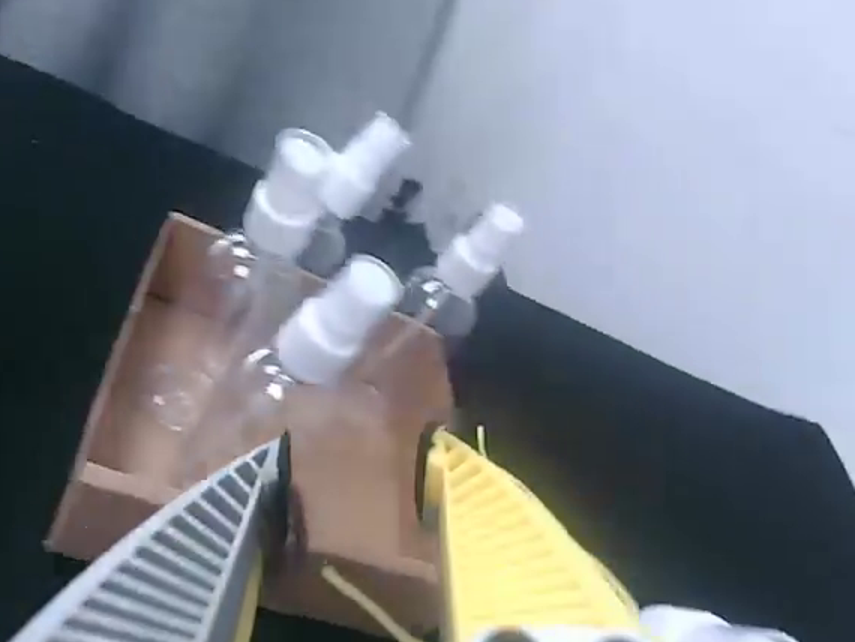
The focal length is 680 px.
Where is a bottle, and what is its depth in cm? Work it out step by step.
Location: (356, 170)
Endpoints: (304, 267), (389, 119)
Size in the image = sqrt((389 - 304)^2 + (267 - 119)^2) = 171 px
Actual size: about 7.3 cm
Depth = focal length * actual size / size in the image = 680 * 7.3 / 171 = 29.0 cm
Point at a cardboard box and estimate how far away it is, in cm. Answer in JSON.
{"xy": [353, 479], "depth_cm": 34.4}
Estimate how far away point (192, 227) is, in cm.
33.5
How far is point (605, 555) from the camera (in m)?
0.409
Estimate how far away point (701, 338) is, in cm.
70.9
